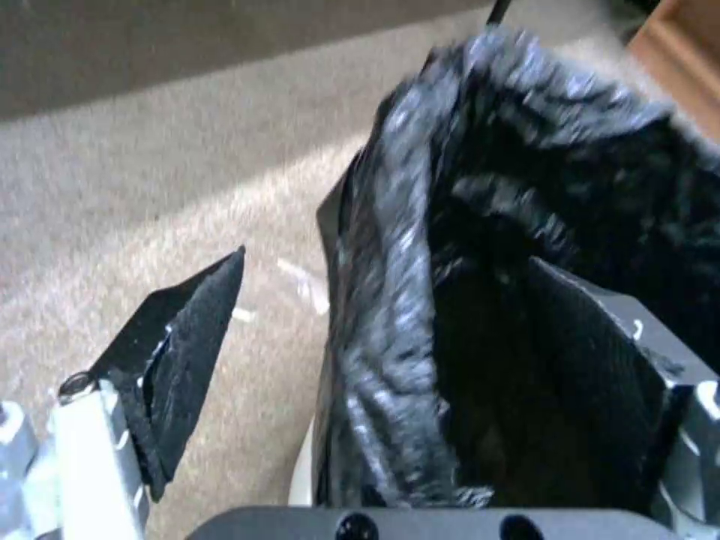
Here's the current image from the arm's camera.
the spot at pixel 268,448 range from camera: 340 mm.
the spot at pixel 127,121 range from camera: 409 mm.
distant one of the spot at pixel 2,331, the spot at pixel 210,59: The spot at pixel 210,59.
the spot at pixel 244,434 depth estimate: 337 mm.
camera-to-spot at pixel 52,40 distance: 421 mm.
the spot at pixel 268,448–the spot at pixel 244,434 distance: 23 mm.
distance the spot at pixel 283,76 to the spot at pixel 2,331: 377 mm.
3D distance between the spot at pixel 127,121 and the spot at pixel 52,40: 122 mm.
